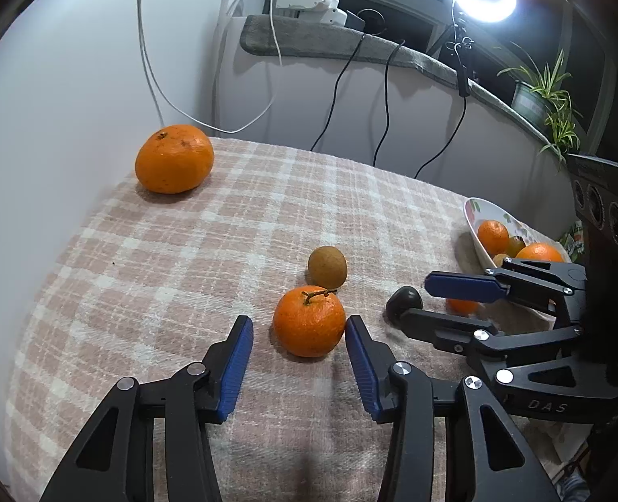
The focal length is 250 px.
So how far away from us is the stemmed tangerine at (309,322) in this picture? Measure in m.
Roughly 0.107 m from the viewpoint.

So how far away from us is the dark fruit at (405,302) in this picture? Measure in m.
Roughly 0.141 m from the viewpoint.

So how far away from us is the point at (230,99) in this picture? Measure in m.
Roughly 0.389 m from the viewpoint.

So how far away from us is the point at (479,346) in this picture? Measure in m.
Roughly 0.086 m from the viewpoint.

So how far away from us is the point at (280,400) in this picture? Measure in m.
Roughly 0.102 m from the viewpoint.

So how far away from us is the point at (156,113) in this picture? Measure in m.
Roughly 0.225 m from the viewpoint.

